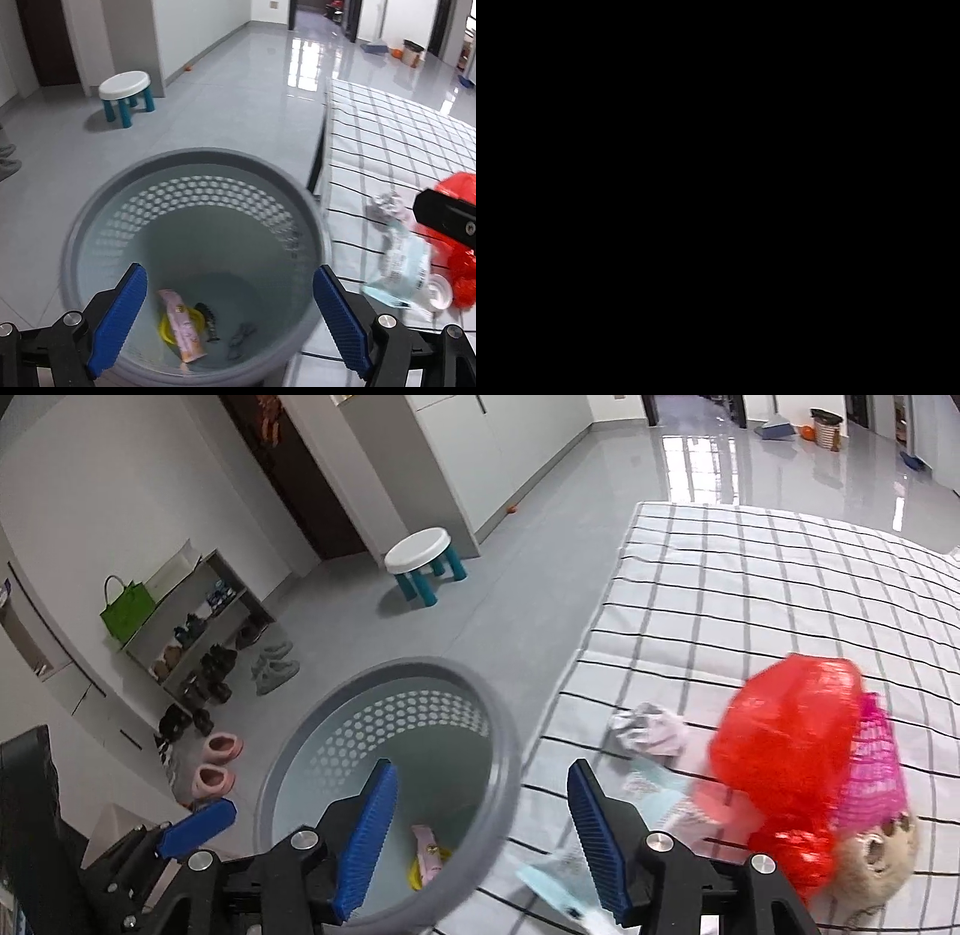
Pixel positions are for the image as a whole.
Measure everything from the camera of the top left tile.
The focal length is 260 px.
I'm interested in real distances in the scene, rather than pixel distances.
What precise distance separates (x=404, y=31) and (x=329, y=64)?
4.718ft

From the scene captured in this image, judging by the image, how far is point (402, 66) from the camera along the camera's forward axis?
7.119 feet

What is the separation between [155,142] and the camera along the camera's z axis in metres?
1.100

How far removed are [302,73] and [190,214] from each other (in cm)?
168.8

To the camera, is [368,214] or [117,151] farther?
[117,151]

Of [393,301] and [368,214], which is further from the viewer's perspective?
[368,214]

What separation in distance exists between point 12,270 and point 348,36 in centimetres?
368.9

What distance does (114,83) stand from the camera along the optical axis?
1.100 meters

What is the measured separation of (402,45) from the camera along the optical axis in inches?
88.71

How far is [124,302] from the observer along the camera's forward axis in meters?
0.085

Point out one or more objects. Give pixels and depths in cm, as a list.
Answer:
- checked cloth (399, 136): 39.3 cm
- grey perforated basket (188, 159): 32.0 cm
- pink wrapper (183, 322): 38.3 cm
- white stool (124, 85): 107.2 cm

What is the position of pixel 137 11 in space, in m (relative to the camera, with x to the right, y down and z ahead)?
(-0.498, -0.926, 1.004)

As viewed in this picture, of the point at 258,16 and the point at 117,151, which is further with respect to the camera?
the point at 258,16

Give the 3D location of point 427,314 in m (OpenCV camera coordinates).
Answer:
(0.197, 0.122, 0.192)

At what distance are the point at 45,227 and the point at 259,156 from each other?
0.906m

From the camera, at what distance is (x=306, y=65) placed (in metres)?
1.818

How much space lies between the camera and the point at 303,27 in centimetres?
281.1

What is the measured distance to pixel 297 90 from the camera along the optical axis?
1.495 metres
